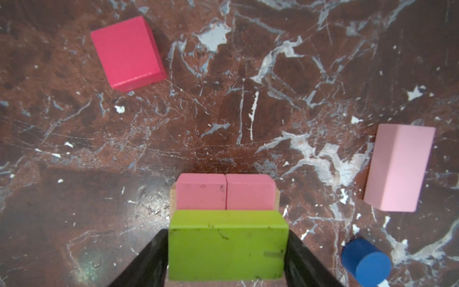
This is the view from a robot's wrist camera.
- A sideways reach starts at the pink bar near x=404, y=142 and ends at the red cube near x=125, y=44. Which image direction is that, right or left?
[a] left
[b] right
- [a]
- If the gripper moved a little to the left in this view, would it get closer to the pink bar near x=404, y=142?
[a] yes
[b] no
- [b]
- To slide the gripped lime-green bar near x=227, y=245 horizontally in the image until it touches the red cube near x=125, y=44, which way does the gripped lime-green bar near x=227, y=245 move, right or left?
[a] left
[b] right
- [a]
